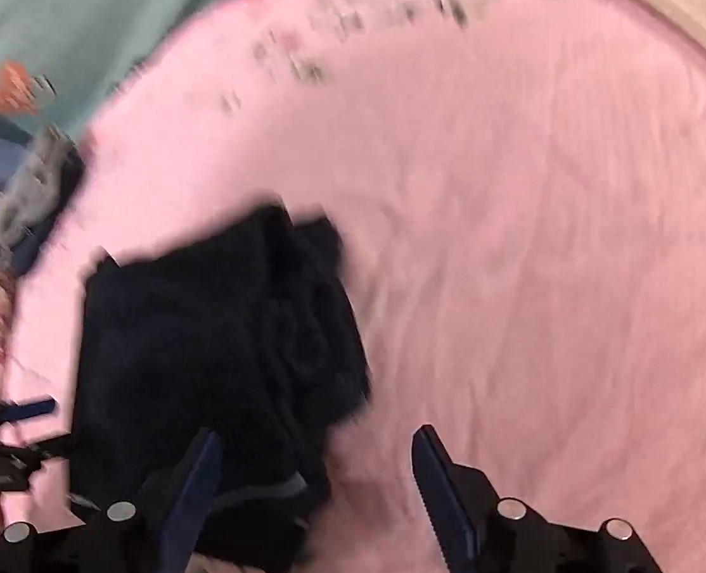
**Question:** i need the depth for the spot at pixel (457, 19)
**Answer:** Estimated at 0.287 metres.

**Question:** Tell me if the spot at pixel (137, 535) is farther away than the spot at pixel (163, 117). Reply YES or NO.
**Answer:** NO.

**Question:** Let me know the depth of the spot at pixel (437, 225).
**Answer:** Maybe 0.217 metres.

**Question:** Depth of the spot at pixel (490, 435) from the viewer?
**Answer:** I'd say 0.158 metres.

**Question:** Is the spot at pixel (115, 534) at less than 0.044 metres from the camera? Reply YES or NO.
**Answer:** NO.

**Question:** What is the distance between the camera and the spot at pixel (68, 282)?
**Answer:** 0.427 metres from the camera.

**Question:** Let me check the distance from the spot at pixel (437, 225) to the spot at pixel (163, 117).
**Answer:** I'd say 0.419 metres.

